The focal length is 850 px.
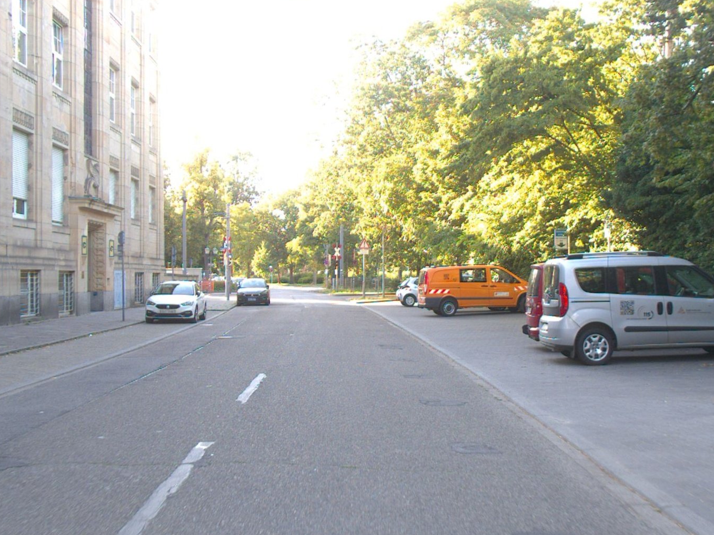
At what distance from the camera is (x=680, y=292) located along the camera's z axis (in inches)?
583

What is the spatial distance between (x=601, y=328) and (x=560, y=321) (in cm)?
72

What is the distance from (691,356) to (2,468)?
1215 cm

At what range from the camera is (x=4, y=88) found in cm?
2476

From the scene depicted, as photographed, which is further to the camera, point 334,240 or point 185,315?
point 334,240

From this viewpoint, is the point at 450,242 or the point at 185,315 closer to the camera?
the point at 185,315

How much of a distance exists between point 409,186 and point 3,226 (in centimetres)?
2704

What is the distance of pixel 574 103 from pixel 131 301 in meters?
21.9

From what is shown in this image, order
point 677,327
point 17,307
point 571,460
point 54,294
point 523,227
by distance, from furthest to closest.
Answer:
point 523,227 > point 54,294 > point 17,307 > point 677,327 > point 571,460

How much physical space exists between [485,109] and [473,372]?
13.5 meters

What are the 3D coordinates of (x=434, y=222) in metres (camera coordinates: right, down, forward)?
(3.87, -2.14, 42.54)

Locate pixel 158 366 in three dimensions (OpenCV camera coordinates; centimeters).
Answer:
(-360, 171, 1540)

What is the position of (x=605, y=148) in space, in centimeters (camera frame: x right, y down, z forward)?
(836, -383, 2853)

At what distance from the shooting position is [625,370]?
44.3 ft

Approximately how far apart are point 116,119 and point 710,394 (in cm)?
3147

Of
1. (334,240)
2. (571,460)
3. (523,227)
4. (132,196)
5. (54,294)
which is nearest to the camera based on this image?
(571,460)

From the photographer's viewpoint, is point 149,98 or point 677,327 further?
point 149,98

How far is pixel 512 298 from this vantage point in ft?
113

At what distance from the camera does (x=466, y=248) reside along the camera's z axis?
42962mm

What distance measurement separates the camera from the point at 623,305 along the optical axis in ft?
48.4

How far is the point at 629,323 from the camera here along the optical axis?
1489 centimetres

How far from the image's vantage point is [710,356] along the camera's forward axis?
49.4ft

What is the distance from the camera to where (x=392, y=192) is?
5068 cm
